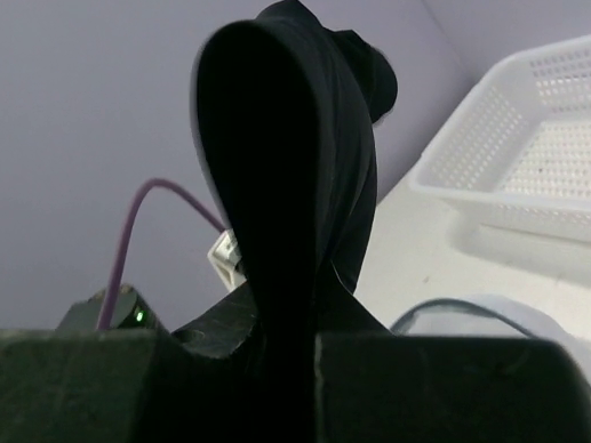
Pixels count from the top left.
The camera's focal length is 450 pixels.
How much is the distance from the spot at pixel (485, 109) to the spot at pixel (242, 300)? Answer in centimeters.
~59.5 centimeters
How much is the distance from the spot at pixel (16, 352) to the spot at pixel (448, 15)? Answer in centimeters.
~85.5 centimeters
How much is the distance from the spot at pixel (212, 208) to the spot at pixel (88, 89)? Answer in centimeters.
~23.6 centimeters
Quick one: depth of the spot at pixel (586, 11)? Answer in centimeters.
~54.4 centimeters
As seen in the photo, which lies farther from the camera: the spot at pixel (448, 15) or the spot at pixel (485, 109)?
the spot at pixel (448, 15)
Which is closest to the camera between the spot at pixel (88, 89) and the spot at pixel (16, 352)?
the spot at pixel (16, 352)
